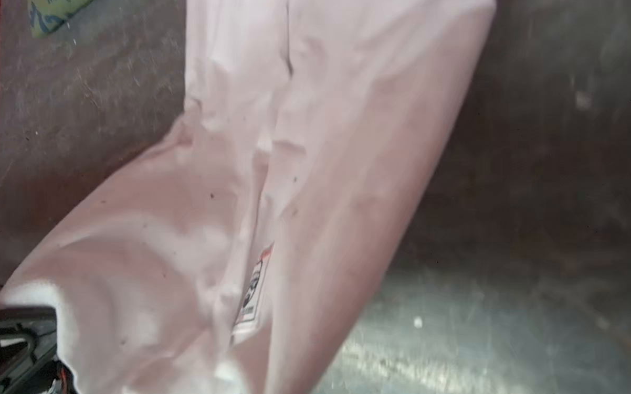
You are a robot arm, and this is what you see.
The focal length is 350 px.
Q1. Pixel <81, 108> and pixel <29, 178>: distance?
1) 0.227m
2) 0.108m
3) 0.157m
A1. 3

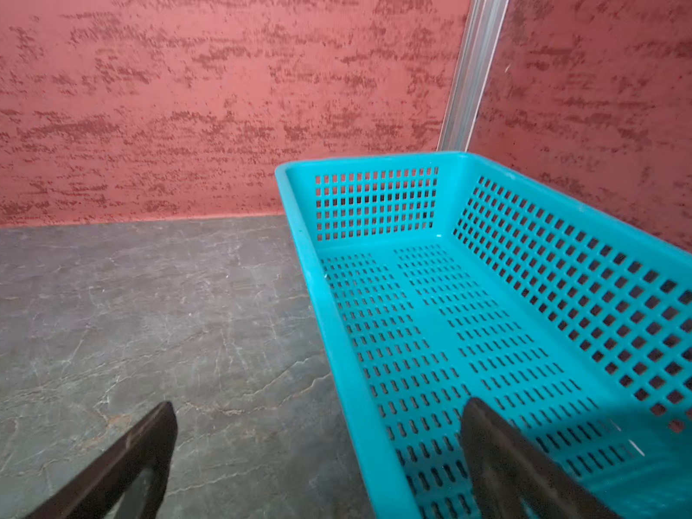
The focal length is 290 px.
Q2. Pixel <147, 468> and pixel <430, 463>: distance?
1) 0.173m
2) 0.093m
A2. 1

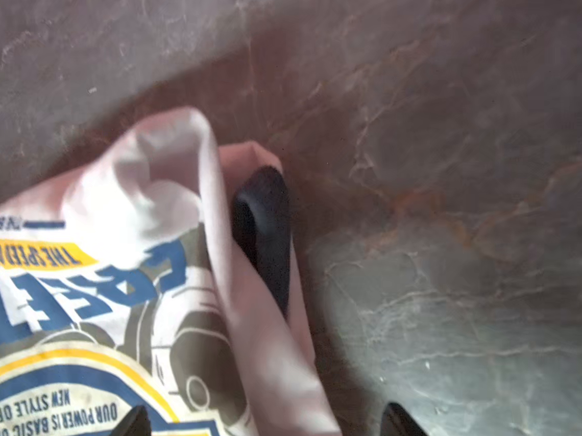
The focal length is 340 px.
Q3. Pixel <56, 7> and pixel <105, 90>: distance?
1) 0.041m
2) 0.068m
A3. 2

